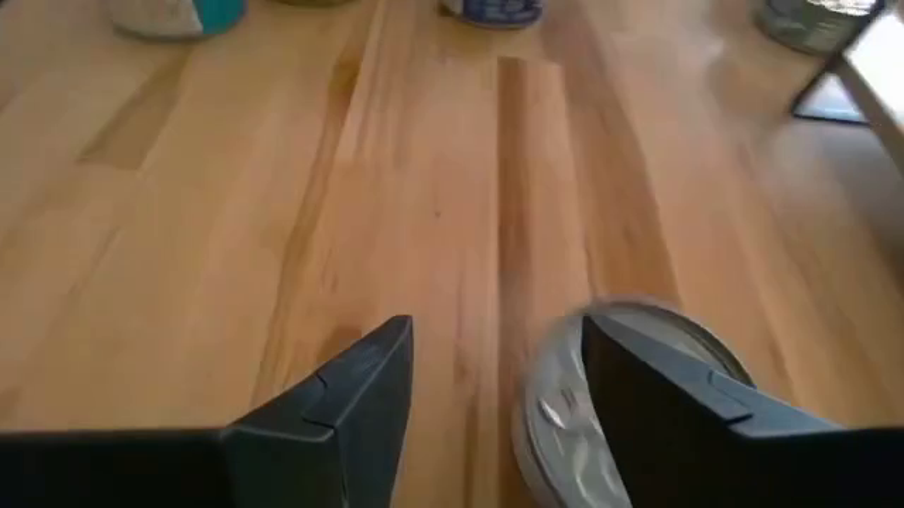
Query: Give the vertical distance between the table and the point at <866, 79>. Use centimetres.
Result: 4.5 cm
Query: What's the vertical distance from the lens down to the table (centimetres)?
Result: 18.2 cm
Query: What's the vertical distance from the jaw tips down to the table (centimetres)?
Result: 8.2 cm
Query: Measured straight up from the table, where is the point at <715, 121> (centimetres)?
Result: 0.0 cm
